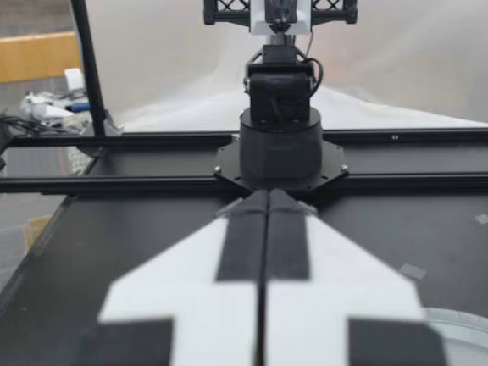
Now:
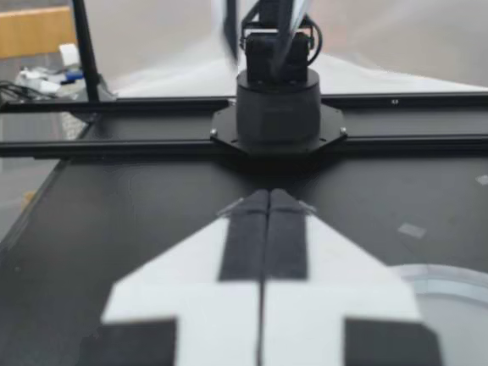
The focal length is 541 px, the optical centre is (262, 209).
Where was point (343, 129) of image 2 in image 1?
[344, 166]
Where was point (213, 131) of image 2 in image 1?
[216, 168]
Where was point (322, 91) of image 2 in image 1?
[323, 127]
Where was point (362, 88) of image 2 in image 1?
[363, 123]
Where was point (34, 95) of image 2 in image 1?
[41, 129]
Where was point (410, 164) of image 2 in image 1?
[410, 202]
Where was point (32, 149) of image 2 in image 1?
[39, 185]
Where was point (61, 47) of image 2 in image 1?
[66, 71]
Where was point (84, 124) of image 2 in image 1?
[90, 159]
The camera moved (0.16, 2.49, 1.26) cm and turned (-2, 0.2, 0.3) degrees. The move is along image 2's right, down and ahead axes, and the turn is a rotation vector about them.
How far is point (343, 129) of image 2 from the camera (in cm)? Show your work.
Same point in image 1: (344, 166)
Lens distortion: small
With the camera's turn undone = (344, 166) rotated by (2, -0.2, -0.3) degrees = (342, 147)
Disparity in y = 147 - 129 = 18 px
Pixels from centre = 147 - 209 = -62 px
Depth = (focal length * move down - pixels from centre * move ahead) / disparity = (541 * 2.49 - (-62) * 1.26) / 18 = (1347.09 - (-78.12)) / 18 = 1425.21 / 18 = 79.2 cm
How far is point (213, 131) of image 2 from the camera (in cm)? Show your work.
Same point in image 1: (216, 168)
Lens distortion: small
With the camera's turn undone = (216, 168) rotated by (2, -0.2, -0.3) degrees = (214, 149)
Disparity in y = 149 - 131 = 18 px
Pixels from centre = 149 - 209 = -60 px
Depth = (focal length * move down - pixels from centre * move ahead) / disparity = (541 * 2.49 - (-60) * 1.26) / 18 = (1347.09 - (-75.6)) / 18 = 1422.69 / 18 = 79.0 cm
